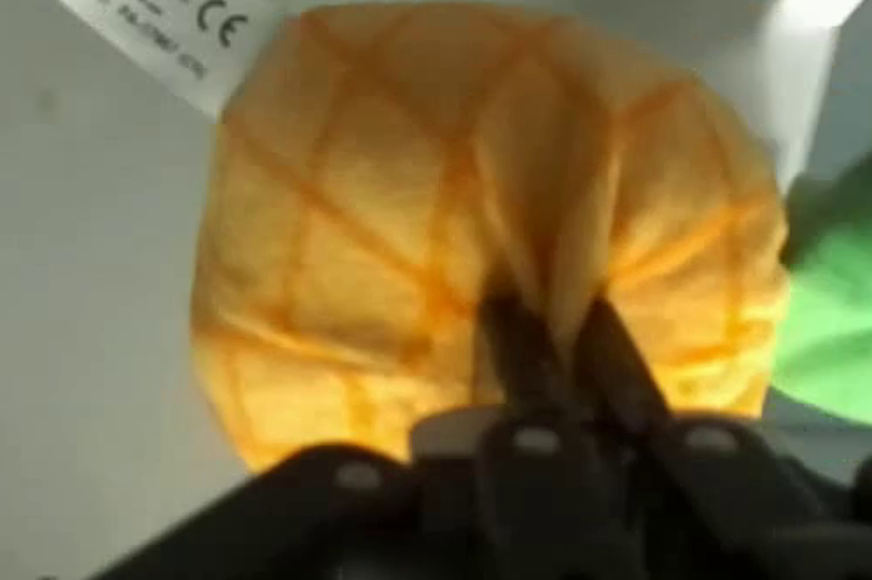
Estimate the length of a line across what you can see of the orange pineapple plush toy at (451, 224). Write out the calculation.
Physical size ≈ 7.9 cm
Edge pixels: (198, 246), (779, 197)
Apparent size = √((779 - 198)² + (246 - 197)²) = 583 px
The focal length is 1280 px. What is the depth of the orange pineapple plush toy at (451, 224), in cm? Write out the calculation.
Depth = focal length · physical size / apparent size = 1280 · 7.9 / 583 = 17.3 cm
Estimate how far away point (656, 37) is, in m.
0.314
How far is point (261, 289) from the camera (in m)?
0.169
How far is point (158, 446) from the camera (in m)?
0.297
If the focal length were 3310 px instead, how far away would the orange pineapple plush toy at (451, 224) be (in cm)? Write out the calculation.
Depth = focal length · physical size / apparent size = 3310 · 7.9 / 583 = 44.9 cm
